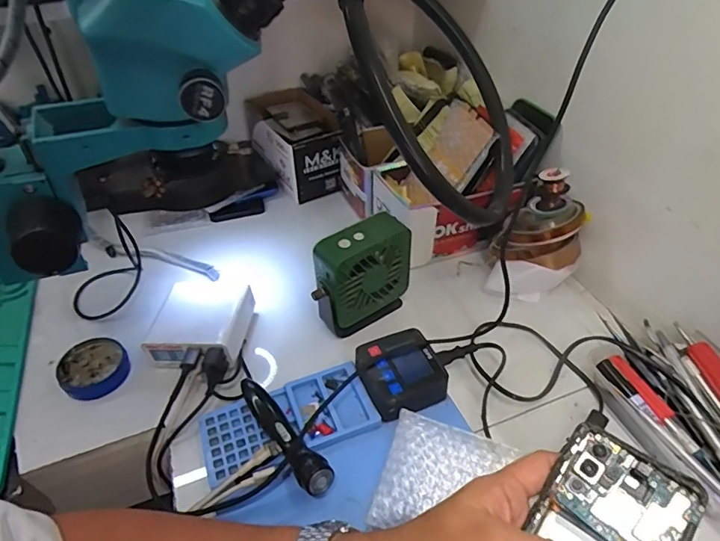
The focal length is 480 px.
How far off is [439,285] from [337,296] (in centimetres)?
16.7

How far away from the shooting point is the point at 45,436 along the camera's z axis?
0.428 metres

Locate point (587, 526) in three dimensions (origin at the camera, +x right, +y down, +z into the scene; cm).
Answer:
(13.1, 14.8, 27.6)

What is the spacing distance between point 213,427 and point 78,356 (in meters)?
0.173

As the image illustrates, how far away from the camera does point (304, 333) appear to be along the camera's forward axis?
2.607ft

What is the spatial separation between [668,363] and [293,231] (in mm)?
496

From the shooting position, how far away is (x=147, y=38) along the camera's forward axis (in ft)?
1.027

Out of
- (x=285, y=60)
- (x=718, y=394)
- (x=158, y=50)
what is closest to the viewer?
(x=158, y=50)

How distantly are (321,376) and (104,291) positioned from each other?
1.046 feet

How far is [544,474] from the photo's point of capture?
0.298 meters

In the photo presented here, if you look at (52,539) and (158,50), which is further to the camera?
(158,50)

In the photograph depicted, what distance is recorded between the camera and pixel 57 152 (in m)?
0.377

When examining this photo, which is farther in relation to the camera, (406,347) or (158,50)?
(406,347)

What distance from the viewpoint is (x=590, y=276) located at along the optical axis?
1.852ft

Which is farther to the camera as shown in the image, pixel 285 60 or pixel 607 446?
pixel 285 60

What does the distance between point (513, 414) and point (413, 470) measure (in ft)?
0.392

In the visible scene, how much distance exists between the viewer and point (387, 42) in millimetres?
638

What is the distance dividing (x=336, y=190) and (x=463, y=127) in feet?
0.780

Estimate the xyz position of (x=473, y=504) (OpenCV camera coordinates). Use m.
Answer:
(0.063, 0.130, 0.265)

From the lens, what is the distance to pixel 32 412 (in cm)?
44.4

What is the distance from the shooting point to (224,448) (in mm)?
408

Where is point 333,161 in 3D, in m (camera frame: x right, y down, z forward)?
(-0.038, -0.155, 0.676)

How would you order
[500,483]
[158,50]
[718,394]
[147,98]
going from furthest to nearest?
1. [147,98]
2. [718,394]
3. [158,50]
4. [500,483]
